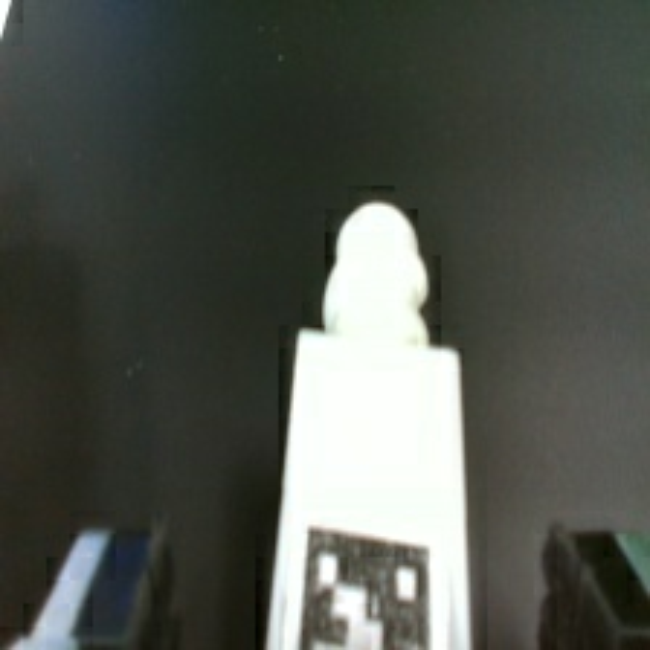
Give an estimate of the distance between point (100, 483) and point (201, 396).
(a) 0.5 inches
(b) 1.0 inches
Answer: (b) 1.0 inches
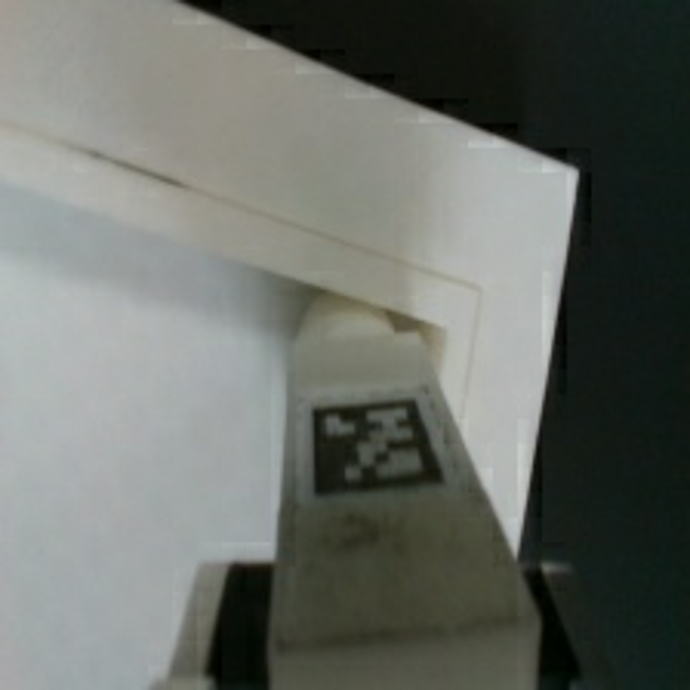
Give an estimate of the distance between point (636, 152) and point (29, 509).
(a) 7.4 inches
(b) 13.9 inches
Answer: (a) 7.4 inches
